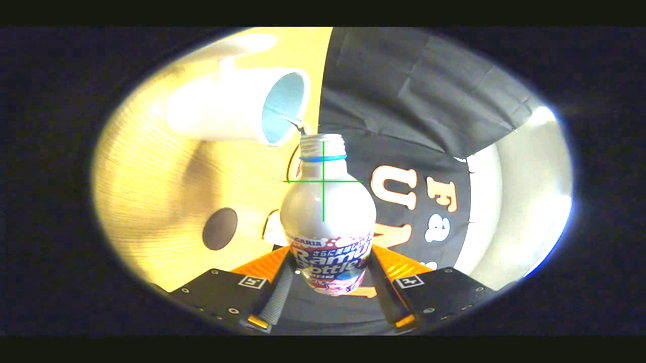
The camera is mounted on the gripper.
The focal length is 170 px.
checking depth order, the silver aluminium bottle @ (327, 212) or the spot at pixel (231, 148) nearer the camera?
silver aluminium bottle @ (327, 212)
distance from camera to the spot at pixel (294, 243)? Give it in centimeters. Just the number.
10.2
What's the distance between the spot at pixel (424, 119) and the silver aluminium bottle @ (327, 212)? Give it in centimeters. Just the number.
93.2
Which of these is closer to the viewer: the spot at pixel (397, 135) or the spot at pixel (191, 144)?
spot at pixel (191, 144)
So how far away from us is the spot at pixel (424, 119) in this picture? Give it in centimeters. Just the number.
71.6
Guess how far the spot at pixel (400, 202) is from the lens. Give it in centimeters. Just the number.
82.9
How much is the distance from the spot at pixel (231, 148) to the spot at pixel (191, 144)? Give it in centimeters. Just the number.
8.2
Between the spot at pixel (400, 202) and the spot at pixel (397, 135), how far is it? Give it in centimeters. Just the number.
45.1
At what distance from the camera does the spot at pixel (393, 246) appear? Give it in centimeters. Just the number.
78.3
